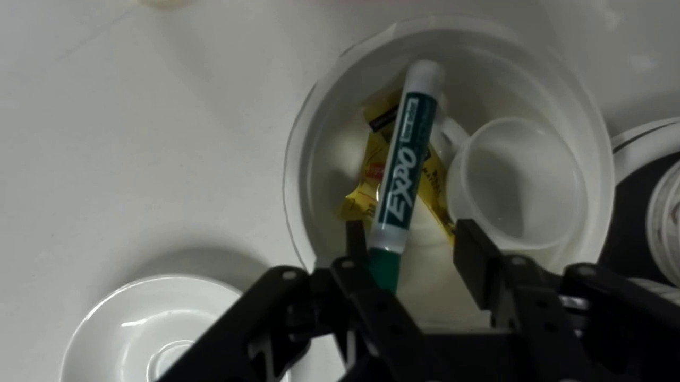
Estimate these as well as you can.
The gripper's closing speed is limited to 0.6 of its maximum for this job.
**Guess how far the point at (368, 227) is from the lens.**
19.5 cm

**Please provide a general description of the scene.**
A dark robotic gripper is positioned over a round white container on a pale surface. The container holds a marker, yellow packaging and a small translucent cup. Another white dish is partly visible at the lower left, and a black and white object is at the right edge.

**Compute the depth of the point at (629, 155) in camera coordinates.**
21.5 cm

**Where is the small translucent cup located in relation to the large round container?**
Inside the container

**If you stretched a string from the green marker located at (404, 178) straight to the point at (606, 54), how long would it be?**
16.8 cm

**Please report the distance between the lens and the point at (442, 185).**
20.1 cm

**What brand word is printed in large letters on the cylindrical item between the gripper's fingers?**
EXPO

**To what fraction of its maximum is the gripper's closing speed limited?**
0.6 of its maximum

